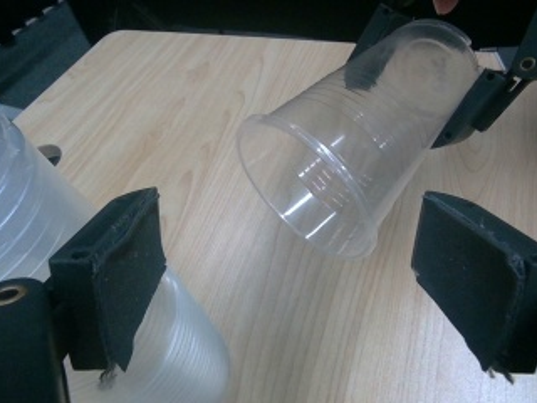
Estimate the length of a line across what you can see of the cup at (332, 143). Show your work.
Real span ~ 9.8 cm
Opposite edges: (286, 222), (404, 25)
Apparent span = sqrt((404 - 286)**2 + (222 - 25)**2) = 230 px
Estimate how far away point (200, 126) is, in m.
0.359
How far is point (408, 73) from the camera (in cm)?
13.8
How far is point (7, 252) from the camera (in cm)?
8.1
